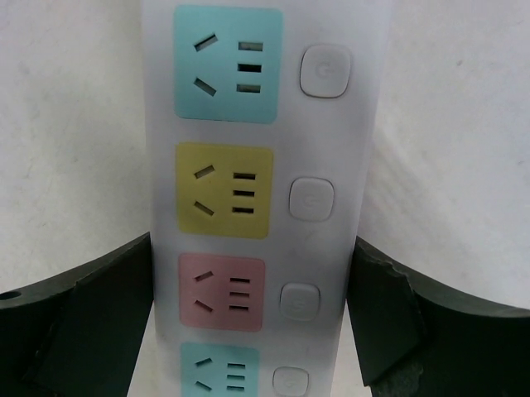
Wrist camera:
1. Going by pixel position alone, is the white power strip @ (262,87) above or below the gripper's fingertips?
Above
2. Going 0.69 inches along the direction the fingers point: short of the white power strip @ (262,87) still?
Nope
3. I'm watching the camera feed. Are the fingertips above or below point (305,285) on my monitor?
Above
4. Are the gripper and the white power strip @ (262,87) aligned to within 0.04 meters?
Nope
